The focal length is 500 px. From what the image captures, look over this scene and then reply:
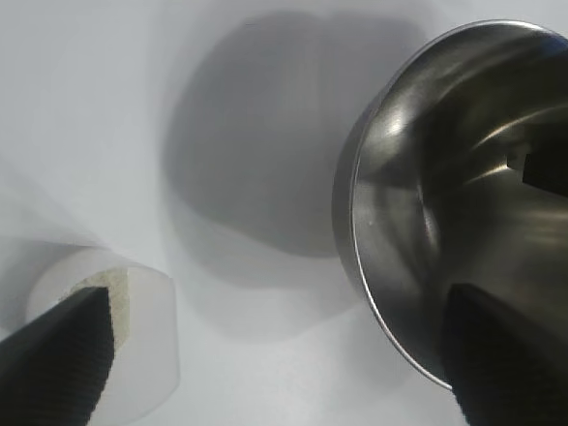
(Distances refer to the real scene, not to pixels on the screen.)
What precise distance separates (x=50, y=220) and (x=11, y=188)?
26 millimetres

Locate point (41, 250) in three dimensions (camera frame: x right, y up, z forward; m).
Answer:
(-0.136, -0.021, 0.283)

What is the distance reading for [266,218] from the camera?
0.357 m

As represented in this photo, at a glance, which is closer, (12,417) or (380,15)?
(12,417)

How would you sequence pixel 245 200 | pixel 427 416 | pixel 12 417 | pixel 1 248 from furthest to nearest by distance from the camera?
pixel 427 416, pixel 245 200, pixel 1 248, pixel 12 417

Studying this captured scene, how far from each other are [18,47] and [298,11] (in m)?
0.190

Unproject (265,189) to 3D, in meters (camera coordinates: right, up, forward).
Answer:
(-0.013, 0.017, 0.355)

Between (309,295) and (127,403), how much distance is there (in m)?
0.155

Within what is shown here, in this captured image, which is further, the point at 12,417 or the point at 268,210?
the point at 268,210

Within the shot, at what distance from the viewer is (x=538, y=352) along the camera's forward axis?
8.8cm

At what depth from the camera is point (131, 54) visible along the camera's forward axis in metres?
0.302

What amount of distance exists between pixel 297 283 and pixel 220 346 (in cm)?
7.1

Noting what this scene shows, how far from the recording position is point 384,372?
422mm

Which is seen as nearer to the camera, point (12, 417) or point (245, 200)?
point (12, 417)

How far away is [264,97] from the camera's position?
0.353 metres

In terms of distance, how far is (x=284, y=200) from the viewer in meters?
0.363

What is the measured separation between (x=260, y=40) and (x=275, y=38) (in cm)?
1.2

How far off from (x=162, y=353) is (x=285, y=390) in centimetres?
12.7

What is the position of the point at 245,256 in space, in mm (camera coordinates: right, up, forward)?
(-27, -30, 351)

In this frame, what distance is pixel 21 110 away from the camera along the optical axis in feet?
0.893

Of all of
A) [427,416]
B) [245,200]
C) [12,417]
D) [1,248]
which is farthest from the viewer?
[427,416]

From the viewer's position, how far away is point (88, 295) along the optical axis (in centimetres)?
11.2

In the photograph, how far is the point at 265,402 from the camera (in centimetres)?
36.7
